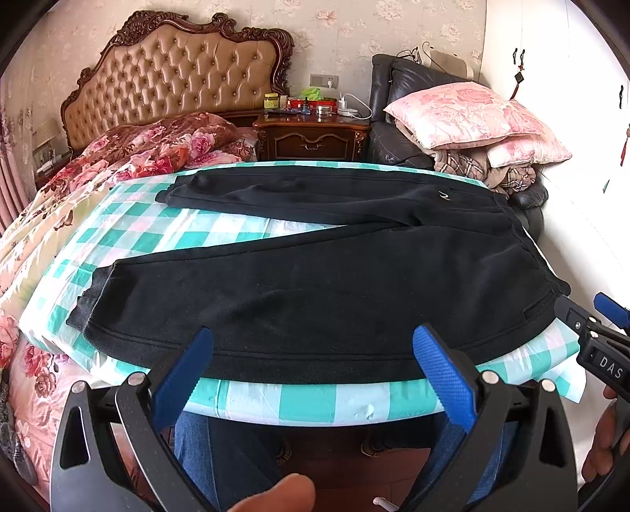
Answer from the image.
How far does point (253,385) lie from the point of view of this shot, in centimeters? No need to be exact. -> about 21 cm
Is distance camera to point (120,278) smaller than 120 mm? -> nope
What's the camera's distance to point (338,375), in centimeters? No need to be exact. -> about 21 cm
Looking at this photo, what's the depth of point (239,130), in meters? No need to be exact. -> about 1.11 m
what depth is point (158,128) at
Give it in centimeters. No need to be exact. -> about 96 cm
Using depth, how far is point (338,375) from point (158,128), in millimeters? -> about 1403 mm
